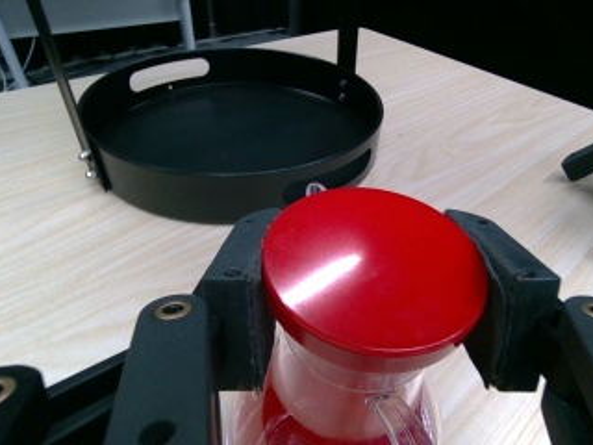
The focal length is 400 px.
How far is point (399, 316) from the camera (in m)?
0.07
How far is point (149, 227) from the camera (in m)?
0.27
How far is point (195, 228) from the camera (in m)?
0.27
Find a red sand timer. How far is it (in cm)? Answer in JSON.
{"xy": [375, 271], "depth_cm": 8.0}
